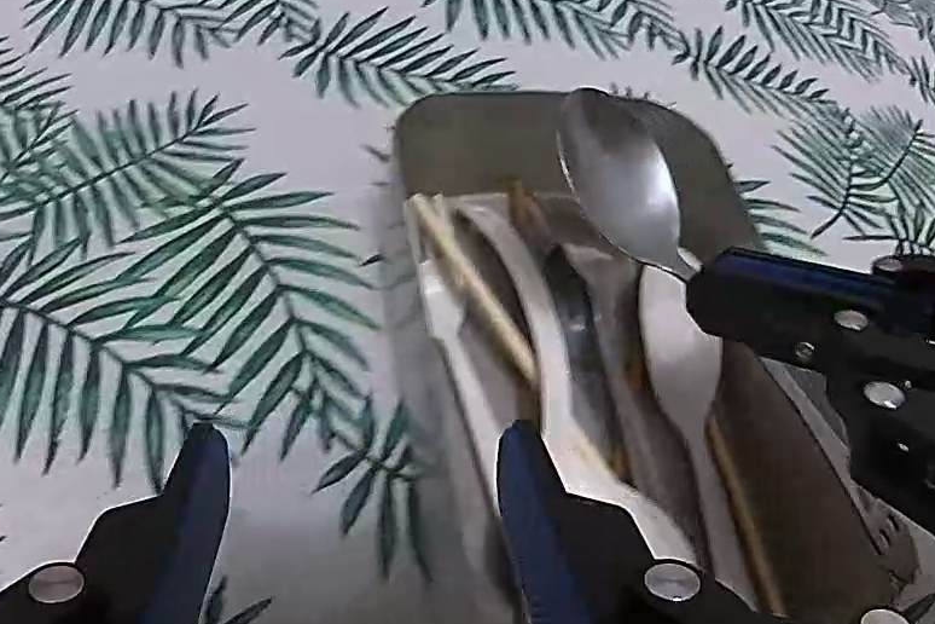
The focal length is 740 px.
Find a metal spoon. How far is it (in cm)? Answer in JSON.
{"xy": [619, 178], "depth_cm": 18.4}
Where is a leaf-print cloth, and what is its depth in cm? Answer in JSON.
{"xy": [7, 172], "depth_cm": 28.6}
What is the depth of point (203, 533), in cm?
10.3
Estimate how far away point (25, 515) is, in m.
0.20
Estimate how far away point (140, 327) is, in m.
0.25
